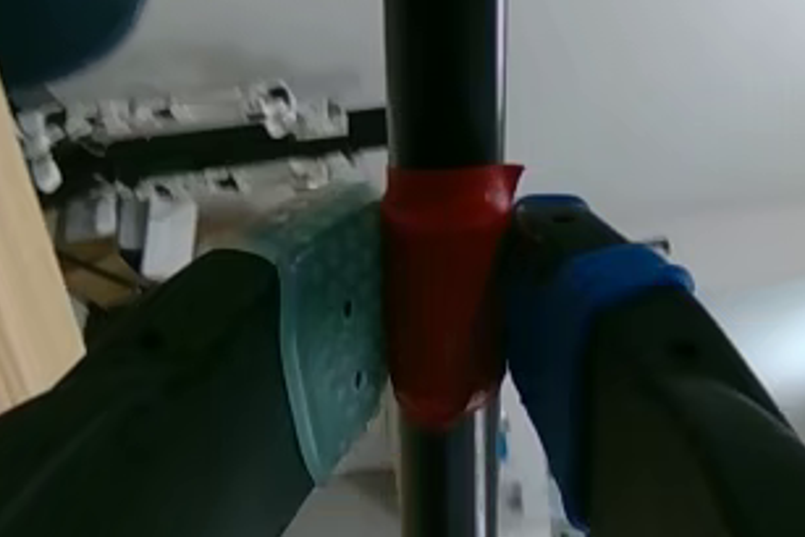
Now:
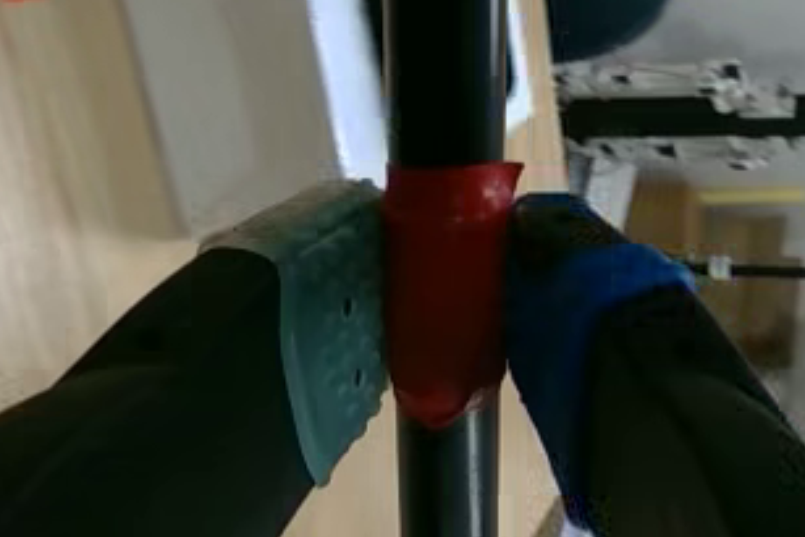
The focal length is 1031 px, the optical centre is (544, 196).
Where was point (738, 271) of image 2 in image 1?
hidden
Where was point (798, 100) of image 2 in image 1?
[350, 117]
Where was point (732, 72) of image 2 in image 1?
[280, 94]
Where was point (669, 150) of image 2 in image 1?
[230, 182]
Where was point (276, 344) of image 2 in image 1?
on the gripper
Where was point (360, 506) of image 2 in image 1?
out of view
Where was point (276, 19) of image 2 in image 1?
out of view
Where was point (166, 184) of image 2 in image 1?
out of view
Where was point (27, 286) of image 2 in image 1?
out of view
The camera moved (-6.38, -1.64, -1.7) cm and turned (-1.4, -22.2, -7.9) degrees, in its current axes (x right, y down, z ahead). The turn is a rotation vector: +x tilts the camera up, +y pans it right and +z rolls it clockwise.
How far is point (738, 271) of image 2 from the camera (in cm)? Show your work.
Match in image 1: hidden, so can't triangulate
Depth by eye ≈ 197.1 cm
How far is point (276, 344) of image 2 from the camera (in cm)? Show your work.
Match in image 1: it moves with the camera, so can't triangulate
Depth by eye ≈ 9.7 cm
